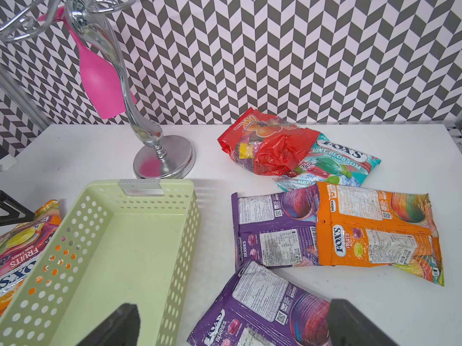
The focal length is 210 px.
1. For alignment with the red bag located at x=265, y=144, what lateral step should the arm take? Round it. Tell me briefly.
Roughly 9 cm right.
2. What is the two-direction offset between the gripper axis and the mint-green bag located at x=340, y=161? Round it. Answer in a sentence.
The alignment correction needed for the mint-green bag located at x=340, y=161 in gripper coordinates is 23 cm right and 5 cm down.
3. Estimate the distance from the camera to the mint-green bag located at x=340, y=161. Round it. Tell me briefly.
Approximately 41 cm.
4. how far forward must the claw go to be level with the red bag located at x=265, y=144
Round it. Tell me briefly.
34 cm.
